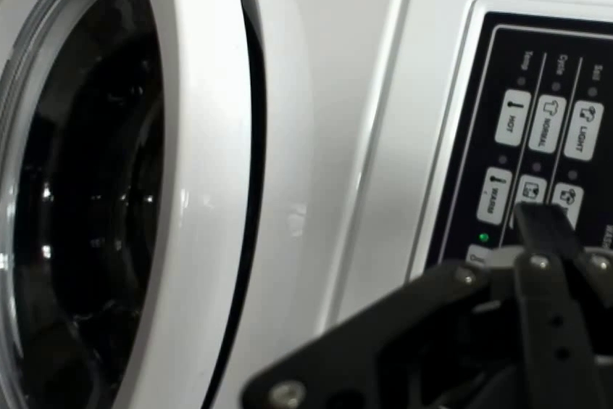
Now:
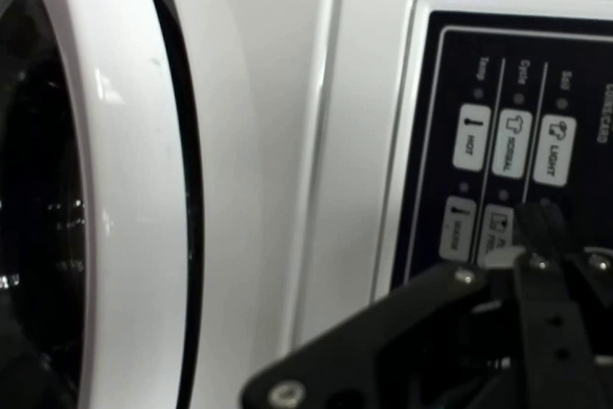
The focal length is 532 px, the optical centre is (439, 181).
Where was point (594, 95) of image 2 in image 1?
out of view
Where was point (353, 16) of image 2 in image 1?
[418, 14]
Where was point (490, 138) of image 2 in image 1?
[529, 119]
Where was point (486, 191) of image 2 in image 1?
[522, 163]
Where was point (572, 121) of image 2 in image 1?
[600, 106]
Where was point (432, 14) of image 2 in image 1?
[487, 14]
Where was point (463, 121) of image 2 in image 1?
[506, 104]
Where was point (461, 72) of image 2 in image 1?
[508, 63]
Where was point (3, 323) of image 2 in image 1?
[42, 290]
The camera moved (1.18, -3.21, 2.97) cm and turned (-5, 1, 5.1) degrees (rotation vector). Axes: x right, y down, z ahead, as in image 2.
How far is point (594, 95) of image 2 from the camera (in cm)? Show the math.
Same point in image 1: out of view, so can't triangulate
Estimated depth ≈ 16.8 cm
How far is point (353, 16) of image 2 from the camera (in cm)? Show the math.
Same point in image 1: (418, 14)
Lens distortion: small
With the camera's turn undone = (418, 14) rotated by (5, -1, -5.1) degrees = (391, -36)
Shift in y = -36 - 16 = -52 px
Pixels from centre = -36 - 181 = -217 px
Depth = (focal length × move down - pixels from centre × move ahead) / shift = (532 × (-3.21) - (-217) × 2.97) / (-52) = (-1707.72 - (-644.49)) / (-52) = -1063.23 / (-52) = 20.4 cm
